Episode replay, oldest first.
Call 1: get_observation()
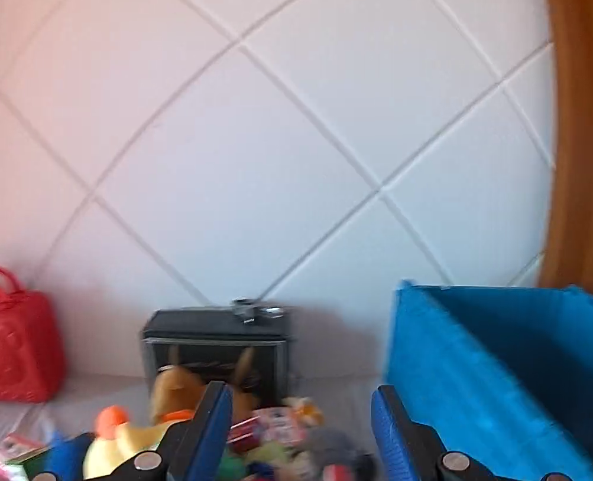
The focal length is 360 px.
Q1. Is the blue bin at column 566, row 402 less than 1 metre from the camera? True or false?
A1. true

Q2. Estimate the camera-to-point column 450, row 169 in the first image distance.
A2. 0.720 metres

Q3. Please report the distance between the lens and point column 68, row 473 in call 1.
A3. 0.319 metres

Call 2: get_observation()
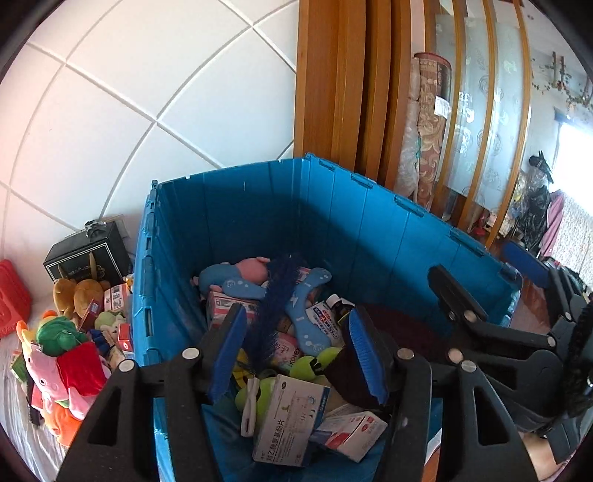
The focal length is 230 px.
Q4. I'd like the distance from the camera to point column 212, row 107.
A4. 0.537 metres

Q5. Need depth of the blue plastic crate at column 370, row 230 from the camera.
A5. 0.416 metres

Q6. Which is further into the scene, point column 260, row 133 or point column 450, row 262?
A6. point column 260, row 133

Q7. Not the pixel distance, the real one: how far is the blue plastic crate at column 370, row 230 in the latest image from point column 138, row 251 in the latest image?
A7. 0.383 metres

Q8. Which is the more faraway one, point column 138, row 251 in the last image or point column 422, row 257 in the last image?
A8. point column 422, row 257 in the last image

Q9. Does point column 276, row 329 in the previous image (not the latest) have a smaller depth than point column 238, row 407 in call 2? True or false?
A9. false

